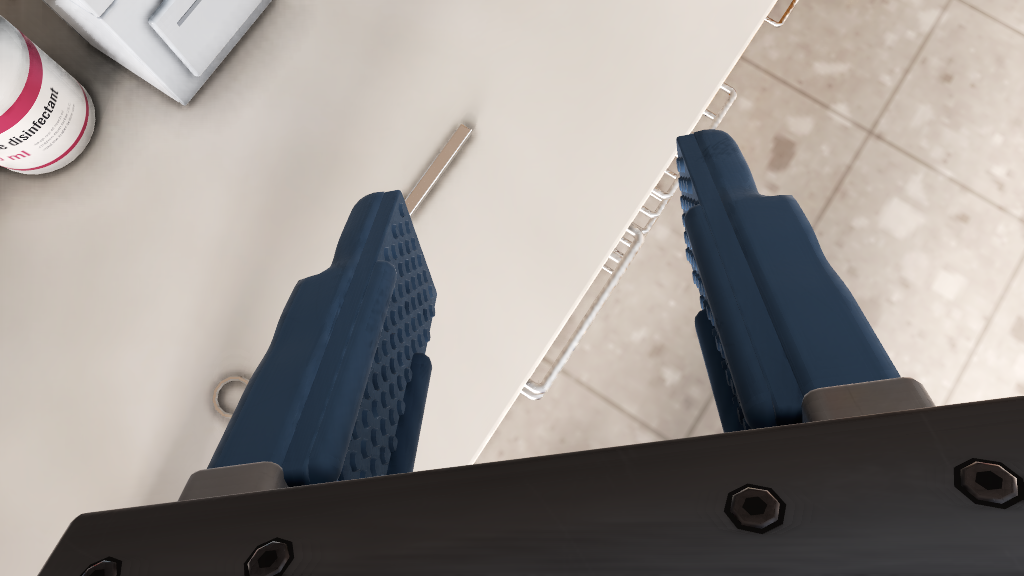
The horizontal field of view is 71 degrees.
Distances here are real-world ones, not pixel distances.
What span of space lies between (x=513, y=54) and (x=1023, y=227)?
140.8 centimetres

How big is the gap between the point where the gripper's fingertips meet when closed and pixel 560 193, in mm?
448

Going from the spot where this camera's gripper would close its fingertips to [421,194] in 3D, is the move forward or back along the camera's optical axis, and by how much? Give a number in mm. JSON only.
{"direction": "forward", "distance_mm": 436}

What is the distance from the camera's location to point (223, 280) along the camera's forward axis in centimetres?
58.0

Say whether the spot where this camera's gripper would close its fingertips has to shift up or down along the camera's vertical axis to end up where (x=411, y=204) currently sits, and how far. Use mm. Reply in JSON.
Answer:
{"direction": "up", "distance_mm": 54}

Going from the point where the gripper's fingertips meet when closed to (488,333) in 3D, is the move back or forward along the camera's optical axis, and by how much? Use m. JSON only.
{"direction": "forward", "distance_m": 0.418}

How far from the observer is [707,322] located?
0.13m

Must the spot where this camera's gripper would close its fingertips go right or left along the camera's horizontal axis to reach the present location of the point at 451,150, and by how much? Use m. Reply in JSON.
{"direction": "left", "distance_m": 0.058}

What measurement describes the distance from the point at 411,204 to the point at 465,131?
7.7cm

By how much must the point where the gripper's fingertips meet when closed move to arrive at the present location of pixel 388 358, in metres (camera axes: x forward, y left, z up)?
(-0.027, 0.029, -0.027)

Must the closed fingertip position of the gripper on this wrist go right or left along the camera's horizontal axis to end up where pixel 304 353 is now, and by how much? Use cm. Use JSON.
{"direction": "left", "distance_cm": 3.8}

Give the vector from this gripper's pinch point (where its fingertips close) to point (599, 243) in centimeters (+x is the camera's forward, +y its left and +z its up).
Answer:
(43.4, -6.4, 2.2)

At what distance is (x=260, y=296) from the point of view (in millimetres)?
577

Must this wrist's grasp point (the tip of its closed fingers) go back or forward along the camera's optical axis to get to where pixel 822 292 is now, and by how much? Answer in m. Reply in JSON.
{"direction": "back", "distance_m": 0.060}

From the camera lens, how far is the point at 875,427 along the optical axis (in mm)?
63

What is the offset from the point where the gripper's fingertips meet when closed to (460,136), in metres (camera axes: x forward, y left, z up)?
(0.446, 0.050, 0.112)

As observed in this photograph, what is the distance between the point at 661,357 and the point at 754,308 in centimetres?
140.3

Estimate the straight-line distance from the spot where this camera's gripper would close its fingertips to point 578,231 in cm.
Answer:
43.9

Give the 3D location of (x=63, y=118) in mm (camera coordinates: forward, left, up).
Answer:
(562, 351, 132)

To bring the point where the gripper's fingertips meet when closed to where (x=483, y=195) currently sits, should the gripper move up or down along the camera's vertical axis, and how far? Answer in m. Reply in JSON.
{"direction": "up", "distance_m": 0.062}
